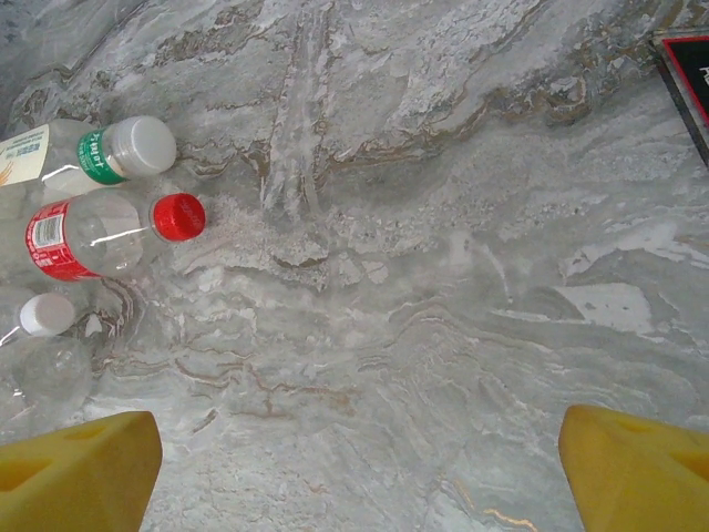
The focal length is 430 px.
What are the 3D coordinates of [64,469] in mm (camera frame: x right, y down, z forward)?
(-45, 31, 66)

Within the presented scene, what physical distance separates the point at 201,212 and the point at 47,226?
109 millimetres

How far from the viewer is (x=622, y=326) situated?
17.5 centimetres

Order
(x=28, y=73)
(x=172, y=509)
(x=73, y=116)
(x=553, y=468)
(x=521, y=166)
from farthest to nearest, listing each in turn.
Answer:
(x=28, y=73)
(x=73, y=116)
(x=172, y=509)
(x=521, y=166)
(x=553, y=468)

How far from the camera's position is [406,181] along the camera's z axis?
0.23 meters

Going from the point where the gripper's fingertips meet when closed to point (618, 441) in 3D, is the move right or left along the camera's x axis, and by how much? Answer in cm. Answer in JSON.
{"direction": "right", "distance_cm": 4.4}

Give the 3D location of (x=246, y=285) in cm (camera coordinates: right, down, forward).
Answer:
(-7.0, 1.2, 27.7)

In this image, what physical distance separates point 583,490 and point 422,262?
0.14m

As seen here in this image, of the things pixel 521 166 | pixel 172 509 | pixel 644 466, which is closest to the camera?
pixel 644 466

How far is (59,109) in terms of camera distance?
443mm

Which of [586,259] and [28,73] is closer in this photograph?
[586,259]

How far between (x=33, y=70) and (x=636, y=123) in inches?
23.58

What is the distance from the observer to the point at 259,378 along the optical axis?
0.849ft

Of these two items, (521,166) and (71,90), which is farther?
(71,90)

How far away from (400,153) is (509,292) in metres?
0.10

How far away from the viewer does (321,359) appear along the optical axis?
0.789 ft

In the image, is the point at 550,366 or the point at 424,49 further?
the point at 424,49

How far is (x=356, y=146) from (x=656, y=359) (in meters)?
0.18

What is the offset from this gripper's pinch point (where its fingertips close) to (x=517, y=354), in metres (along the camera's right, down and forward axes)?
(0.071, 0.004, 0.099)

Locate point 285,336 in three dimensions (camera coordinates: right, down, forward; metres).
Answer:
(-0.042, 0.041, 0.255)

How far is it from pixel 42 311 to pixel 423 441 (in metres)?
0.28

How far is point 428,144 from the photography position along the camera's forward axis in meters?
0.23

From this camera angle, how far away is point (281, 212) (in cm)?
27.3

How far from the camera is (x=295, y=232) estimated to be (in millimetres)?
266

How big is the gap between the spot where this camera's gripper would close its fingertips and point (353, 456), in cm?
14.2

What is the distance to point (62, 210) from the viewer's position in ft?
0.94

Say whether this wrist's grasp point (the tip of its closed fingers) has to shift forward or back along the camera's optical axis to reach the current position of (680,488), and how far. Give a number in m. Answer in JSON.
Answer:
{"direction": "back", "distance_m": 0.033}
